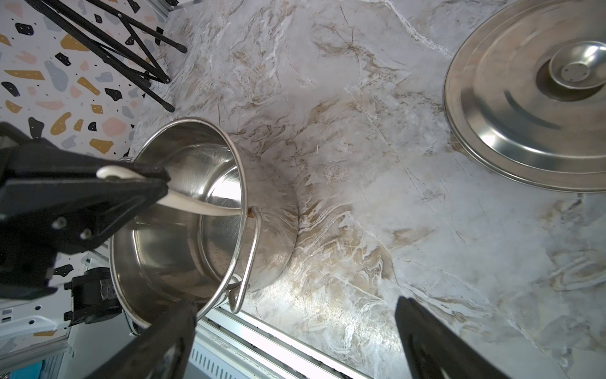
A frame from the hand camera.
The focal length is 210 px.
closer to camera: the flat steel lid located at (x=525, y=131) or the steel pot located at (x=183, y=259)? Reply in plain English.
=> Pretty sure it's the flat steel lid.
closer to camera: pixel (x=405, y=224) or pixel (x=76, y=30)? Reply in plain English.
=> Pretty sure it's pixel (x=405, y=224).
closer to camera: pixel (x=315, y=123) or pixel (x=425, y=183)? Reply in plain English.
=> Pretty sure it's pixel (x=425, y=183).
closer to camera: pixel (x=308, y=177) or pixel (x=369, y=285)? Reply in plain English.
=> Pretty sure it's pixel (x=369, y=285).
